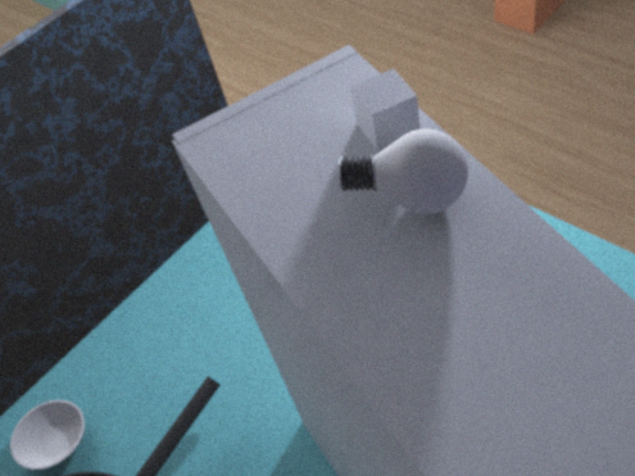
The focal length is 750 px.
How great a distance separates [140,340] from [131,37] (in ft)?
1.960

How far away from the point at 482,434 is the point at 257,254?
0.209m

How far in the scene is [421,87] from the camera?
2772mm

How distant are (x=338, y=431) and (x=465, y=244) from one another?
0.275 metres

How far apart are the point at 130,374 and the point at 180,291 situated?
155 millimetres

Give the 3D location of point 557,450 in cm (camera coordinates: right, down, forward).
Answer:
(13.7, 12.2, 41.5)

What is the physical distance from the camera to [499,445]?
424mm

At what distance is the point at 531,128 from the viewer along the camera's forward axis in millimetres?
2548

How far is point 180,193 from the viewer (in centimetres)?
174.3

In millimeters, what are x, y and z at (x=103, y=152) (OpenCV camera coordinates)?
(-412, -166, 1531)

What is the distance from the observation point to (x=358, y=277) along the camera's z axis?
1.695ft

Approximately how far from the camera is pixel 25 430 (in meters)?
1.117

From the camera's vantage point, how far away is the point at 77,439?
1104 millimetres

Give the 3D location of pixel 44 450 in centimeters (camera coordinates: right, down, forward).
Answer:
(-38.3, 30.2, 110.8)

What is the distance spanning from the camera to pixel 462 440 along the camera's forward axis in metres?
0.430

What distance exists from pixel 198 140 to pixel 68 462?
0.658 metres

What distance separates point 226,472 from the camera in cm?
103.8
